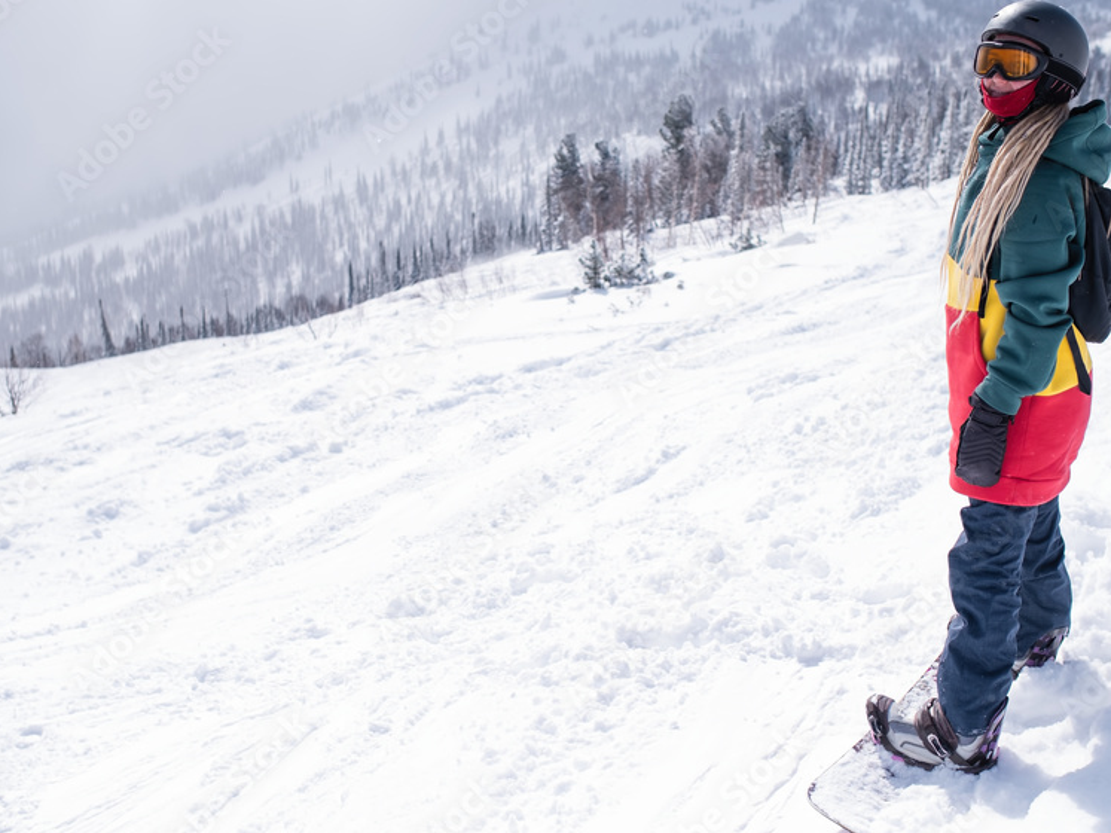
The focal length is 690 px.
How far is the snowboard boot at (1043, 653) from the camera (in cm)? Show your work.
Endpoints: (1014, 679), (1066, 628)
Actual size ≈ 28.0 cm
Apparent size = √((1066 - 1014)² + (679 - 628)²) = 73 px
Depth = focal length · actual size / apparent size = 690 · 28.0 / 73 = 264.7 cm
